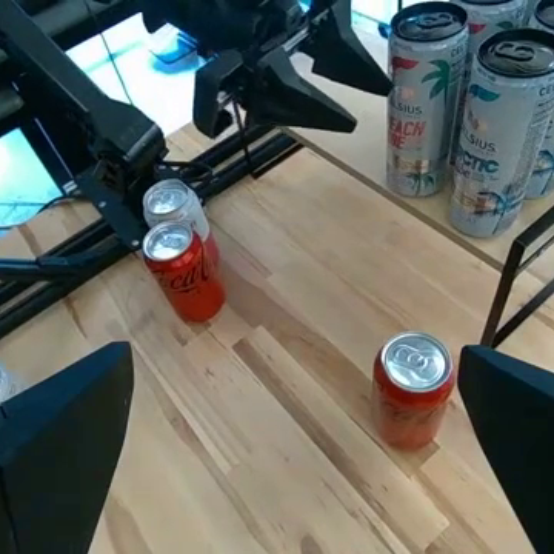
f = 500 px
### In photo terms, if a rope tied to the tall silver printed beverage can at <520, 60> is pulled rightwards, does the tall silver printed beverage can at <520, 60> move away from the centre or toward the centre?
away from the centre

### If someone meant to list the red can at <179, 262> and the tall silver printed beverage can at <520, 60> from right to left but mistakenly went left to right, which would they name first, the tall silver printed beverage can at <520, 60> or the red can at <179, 262>?
the red can

